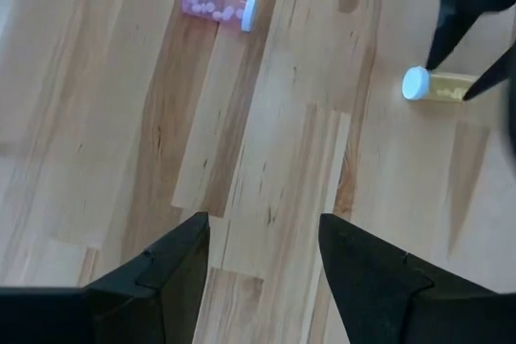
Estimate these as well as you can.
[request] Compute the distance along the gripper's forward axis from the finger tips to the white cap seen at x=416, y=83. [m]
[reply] 0.176 m
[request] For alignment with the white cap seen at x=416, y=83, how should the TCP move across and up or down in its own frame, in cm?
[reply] right 13.7 cm and up 3.9 cm
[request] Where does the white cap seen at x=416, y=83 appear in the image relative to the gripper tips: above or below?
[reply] above
